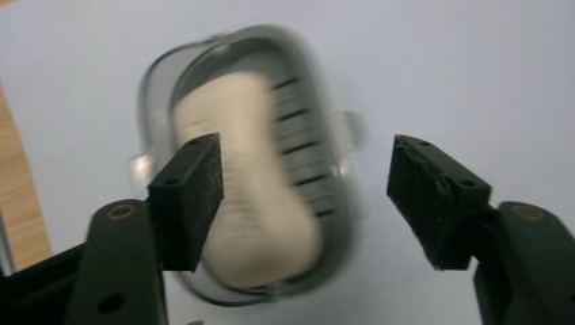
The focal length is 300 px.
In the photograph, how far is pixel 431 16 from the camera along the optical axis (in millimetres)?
189

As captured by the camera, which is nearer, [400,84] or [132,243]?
[132,243]

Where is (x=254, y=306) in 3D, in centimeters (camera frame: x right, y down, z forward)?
(-1.9, 8.3, 17.0)

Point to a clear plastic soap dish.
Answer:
(152, 87)

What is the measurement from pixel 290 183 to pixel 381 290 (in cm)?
8.7

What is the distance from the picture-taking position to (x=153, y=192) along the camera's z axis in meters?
0.072

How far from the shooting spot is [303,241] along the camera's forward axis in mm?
128

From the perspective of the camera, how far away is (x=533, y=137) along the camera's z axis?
17.7 centimetres

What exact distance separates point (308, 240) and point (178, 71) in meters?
0.100

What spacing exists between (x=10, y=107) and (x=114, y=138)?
7.1 centimetres

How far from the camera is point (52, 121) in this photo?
184 millimetres

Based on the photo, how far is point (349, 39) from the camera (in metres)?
0.188

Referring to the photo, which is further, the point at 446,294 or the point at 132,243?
the point at 446,294

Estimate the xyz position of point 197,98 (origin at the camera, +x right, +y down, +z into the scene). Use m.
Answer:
(-0.043, -0.031, 0.140)

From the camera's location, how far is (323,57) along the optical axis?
187 millimetres

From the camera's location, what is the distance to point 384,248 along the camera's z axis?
0.171 metres

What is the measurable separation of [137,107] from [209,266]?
11.6 centimetres

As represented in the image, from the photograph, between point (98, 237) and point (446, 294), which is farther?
point (446, 294)
